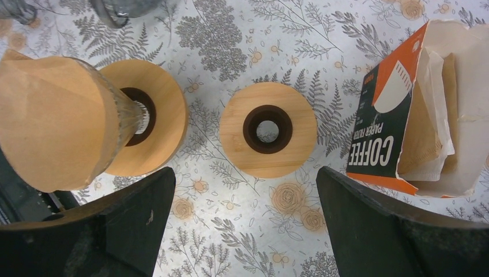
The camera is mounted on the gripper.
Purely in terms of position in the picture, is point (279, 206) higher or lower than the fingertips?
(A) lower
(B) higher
A
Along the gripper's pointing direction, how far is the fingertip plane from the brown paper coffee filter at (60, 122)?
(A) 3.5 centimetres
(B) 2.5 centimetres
A
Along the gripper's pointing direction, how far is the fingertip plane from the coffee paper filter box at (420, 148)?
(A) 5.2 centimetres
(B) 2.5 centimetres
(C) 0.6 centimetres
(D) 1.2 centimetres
A
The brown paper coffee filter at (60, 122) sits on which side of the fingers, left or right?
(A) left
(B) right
A
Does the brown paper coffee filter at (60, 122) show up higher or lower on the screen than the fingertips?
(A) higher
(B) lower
A
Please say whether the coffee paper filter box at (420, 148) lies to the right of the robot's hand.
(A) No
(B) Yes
B
